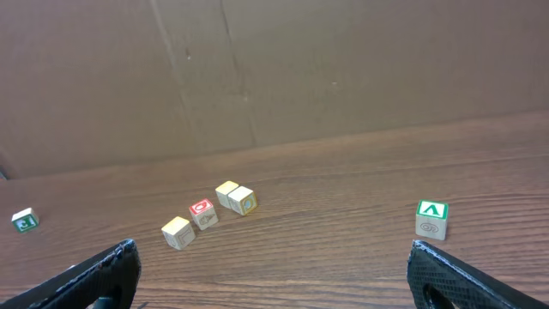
1. Does the pale block located at x=202, y=211 have to shift right to be in line with the gripper, which stays put? Write 1 for yes and 0 for no.
1
2. How far should the pale block located at x=202, y=211 move left/right, up/down and forward/back, in the camera's frame, to reach where the white block located at x=229, y=185 is? Report lengths in centimeters.
right by 3.2 / up by 3.2 / forward by 4.9
